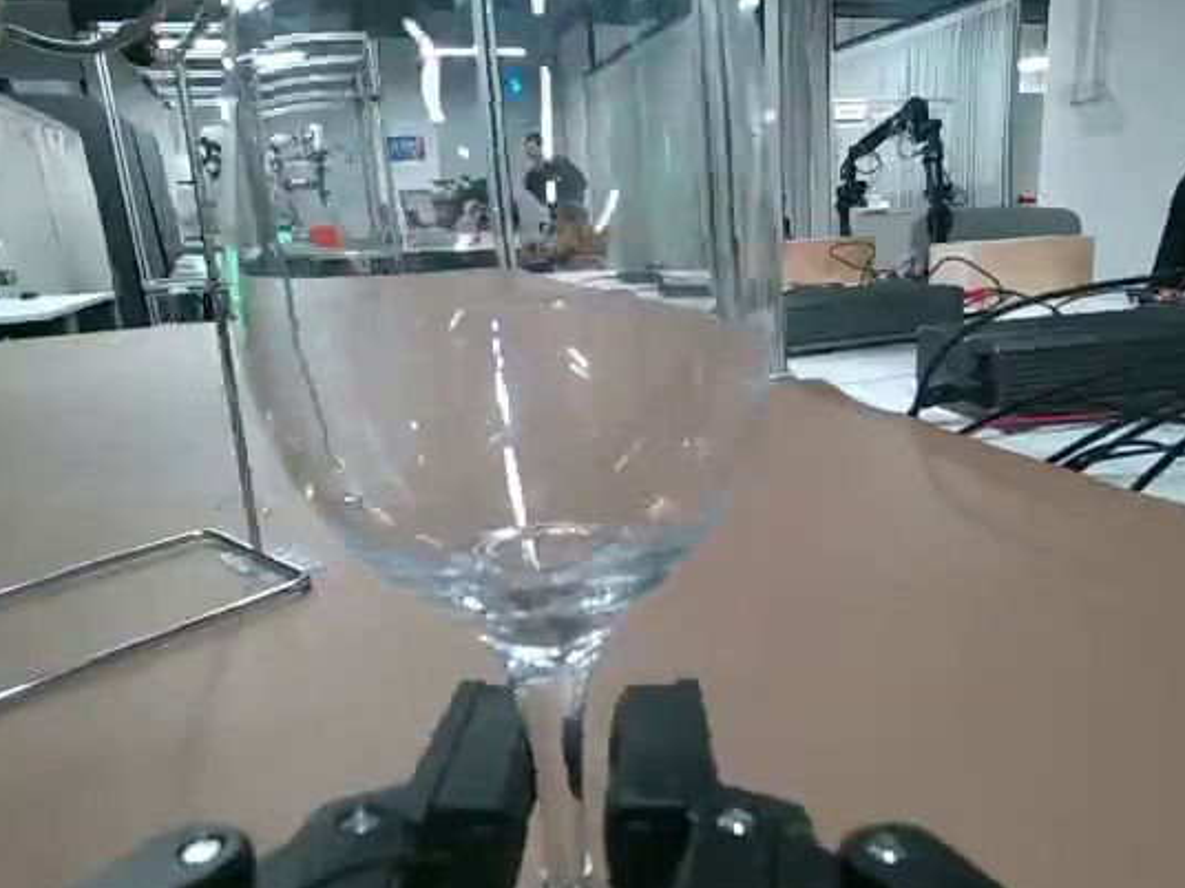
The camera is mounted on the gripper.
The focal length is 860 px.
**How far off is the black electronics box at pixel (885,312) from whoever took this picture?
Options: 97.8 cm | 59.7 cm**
97.8 cm

